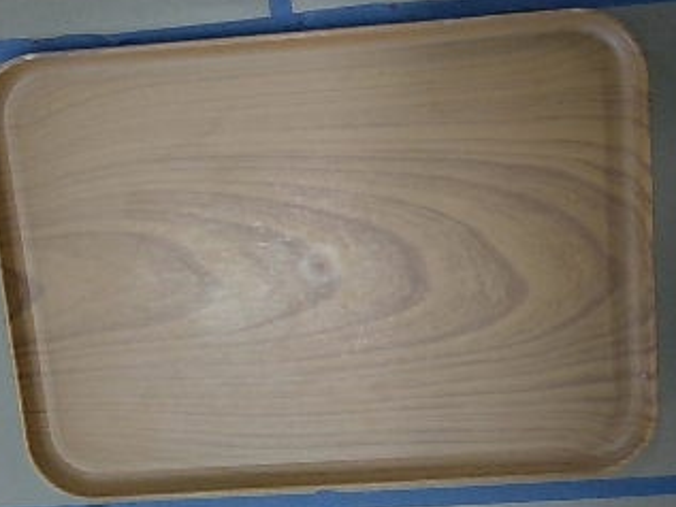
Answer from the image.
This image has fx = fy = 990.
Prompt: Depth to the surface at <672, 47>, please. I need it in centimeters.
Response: ~43.8 centimeters

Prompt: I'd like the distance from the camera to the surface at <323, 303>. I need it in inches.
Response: ~18.8 inches

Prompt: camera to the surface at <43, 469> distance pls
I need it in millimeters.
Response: ~504 millimeters

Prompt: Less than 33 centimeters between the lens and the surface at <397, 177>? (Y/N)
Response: N

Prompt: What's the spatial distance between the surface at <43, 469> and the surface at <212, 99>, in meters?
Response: ~0.206 meters

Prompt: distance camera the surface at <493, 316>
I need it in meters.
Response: ~0.474 meters

